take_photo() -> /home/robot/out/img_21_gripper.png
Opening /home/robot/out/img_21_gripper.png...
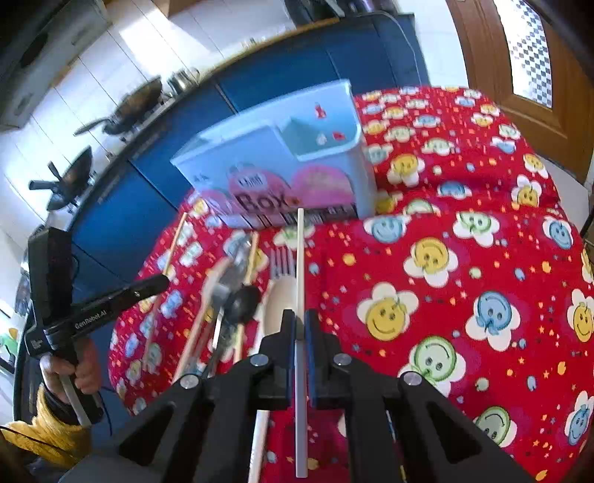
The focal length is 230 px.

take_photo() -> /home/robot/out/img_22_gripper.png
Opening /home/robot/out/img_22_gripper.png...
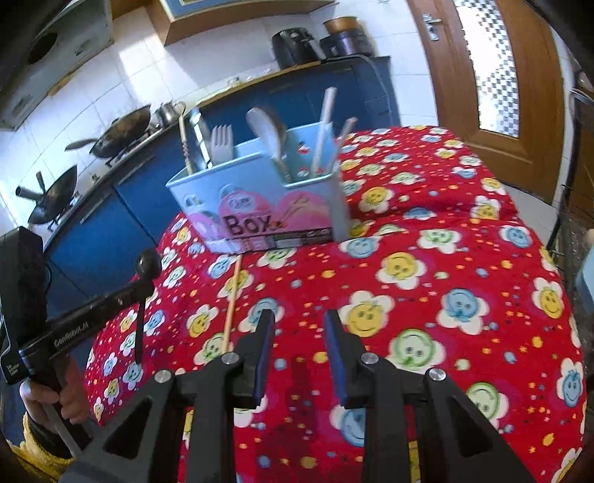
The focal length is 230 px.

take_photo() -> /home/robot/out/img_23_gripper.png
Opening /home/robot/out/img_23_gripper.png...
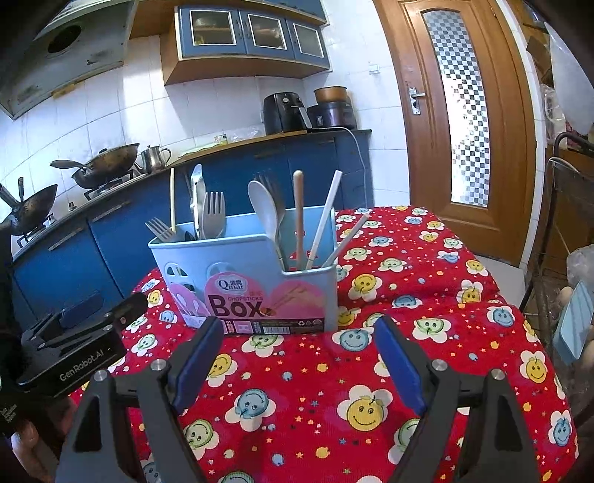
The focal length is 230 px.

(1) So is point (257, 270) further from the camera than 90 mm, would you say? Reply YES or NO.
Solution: YES
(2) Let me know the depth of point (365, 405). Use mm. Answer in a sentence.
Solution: The estimated depth of point (365, 405) from the camera is 134 mm.
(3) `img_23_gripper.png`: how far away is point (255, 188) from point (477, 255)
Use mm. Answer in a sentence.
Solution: Between point (477, 255) and point (255, 188), the distance is 1525 mm.
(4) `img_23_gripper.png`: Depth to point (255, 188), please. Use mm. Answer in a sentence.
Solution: From where the picture was taken, point (255, 188) is about 210 mm away.
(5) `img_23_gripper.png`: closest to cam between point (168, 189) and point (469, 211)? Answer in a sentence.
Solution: Of point (168, 189) and point (469, 211), nearest the camera position is point (168, 189).
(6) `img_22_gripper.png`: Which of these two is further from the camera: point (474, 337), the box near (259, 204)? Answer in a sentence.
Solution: Of point (474, 337) and the box near (259, 204), the one with the larger depth is the box near (259, 204).
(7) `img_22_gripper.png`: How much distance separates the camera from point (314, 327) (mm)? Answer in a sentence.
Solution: Measured from the camera, point (314, 327) is 166 mm away.
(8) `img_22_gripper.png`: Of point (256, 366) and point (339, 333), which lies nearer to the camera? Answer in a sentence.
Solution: Measured from the camera, the closer of point (256, 366) and point (339, 333) is point (256, 366).
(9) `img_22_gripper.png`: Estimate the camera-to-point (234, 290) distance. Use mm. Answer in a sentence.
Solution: The z-distance from the camera to point (234, 290) is 222 mm.
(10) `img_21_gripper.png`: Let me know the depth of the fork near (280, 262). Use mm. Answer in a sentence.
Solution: The distance between the lens and the fork near (280, 262) is 203 mm.
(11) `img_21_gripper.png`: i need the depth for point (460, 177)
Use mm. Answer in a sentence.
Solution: From the lens, point (460, 177) is about 169 mm away.
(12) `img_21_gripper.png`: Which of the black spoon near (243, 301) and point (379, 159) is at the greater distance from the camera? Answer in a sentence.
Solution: Of the black spoon near (243, 301) and point (379, 159), the camera is farther from point (379, 159).
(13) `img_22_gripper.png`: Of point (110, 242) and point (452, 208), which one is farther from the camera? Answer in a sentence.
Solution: Between point (452, 208) and point (110, 242), the object deeper in the scene is point (110, 242).
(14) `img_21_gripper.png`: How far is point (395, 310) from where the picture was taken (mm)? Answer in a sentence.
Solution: The camera sees point (395, 310) at a depth of 134 mm.
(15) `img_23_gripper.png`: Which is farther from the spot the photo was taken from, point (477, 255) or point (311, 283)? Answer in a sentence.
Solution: For point (477, 255) versus point (311, 283), the deeper object is point (477, 255).
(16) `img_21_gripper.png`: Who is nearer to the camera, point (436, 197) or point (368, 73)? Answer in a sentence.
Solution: Of point (436, 197) and point (368, 73), nearest the camera position is point (436, 197).
